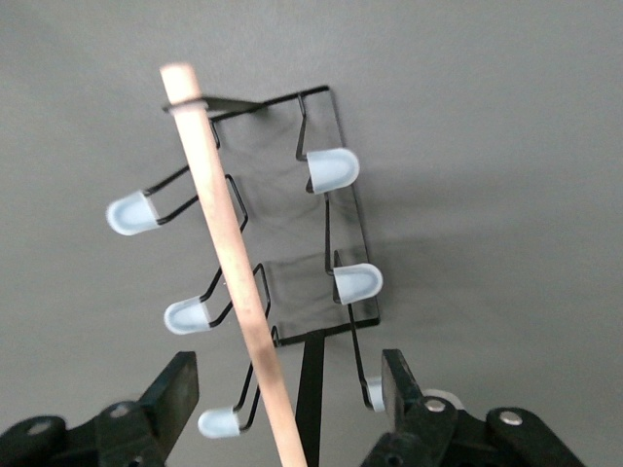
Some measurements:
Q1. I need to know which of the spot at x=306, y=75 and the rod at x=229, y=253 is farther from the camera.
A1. The spot at x=306, y=75

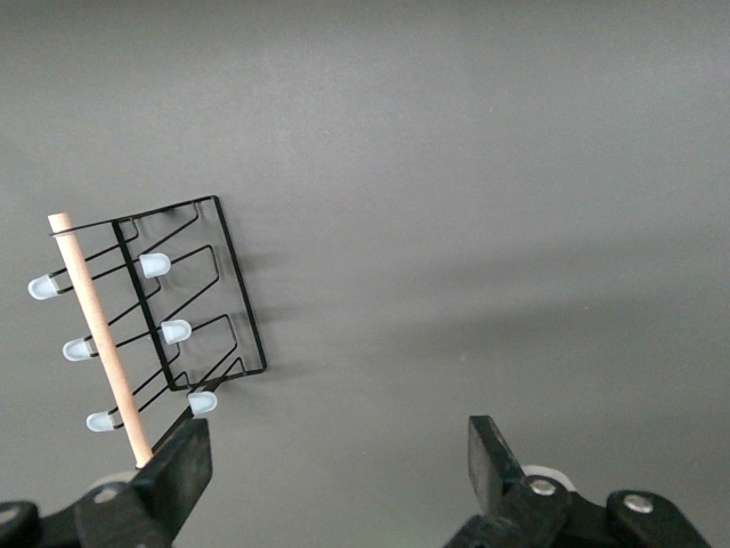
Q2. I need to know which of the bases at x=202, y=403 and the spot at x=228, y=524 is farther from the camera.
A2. The spot at x=228, y=524

